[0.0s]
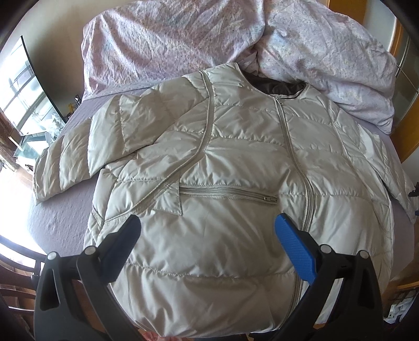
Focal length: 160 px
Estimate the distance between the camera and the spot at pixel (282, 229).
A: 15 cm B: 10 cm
B: 10 cm
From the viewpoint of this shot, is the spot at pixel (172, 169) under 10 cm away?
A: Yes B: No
B: No
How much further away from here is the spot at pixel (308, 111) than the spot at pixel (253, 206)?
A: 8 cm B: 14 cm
B: 14 cm
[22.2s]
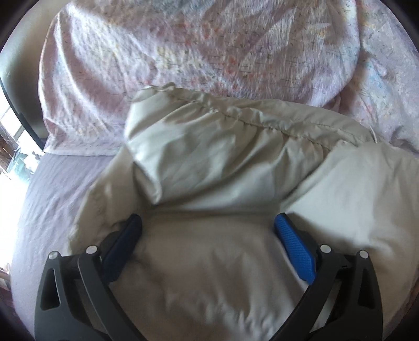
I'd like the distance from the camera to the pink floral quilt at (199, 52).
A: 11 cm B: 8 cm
A: 11 cm
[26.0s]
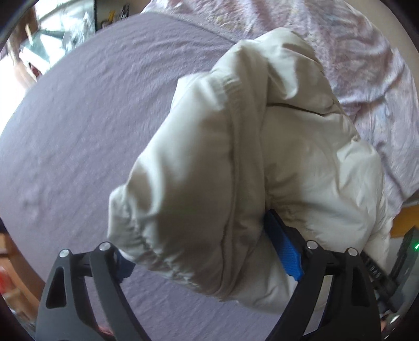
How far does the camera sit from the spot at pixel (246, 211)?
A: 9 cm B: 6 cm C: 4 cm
A: 9 cm
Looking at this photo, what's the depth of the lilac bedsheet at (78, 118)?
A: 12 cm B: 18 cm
A: 12 cm
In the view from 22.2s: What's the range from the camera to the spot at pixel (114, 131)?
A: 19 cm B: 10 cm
A: 19 cm
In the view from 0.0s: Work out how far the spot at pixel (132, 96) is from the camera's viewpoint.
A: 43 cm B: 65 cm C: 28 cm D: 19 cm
C: 28 cm
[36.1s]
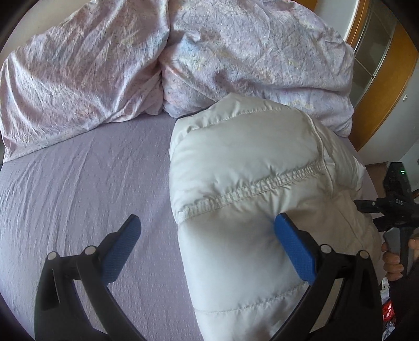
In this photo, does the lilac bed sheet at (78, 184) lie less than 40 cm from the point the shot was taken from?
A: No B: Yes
B: Yes
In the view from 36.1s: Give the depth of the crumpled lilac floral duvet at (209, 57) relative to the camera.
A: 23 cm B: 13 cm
A: 23 cm
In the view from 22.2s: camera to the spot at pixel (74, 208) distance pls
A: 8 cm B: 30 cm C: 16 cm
C: 16 cm
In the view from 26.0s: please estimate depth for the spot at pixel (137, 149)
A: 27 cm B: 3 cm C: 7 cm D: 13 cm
D: 13 cm
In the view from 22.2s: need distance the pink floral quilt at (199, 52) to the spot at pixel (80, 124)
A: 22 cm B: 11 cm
A: 22 cm
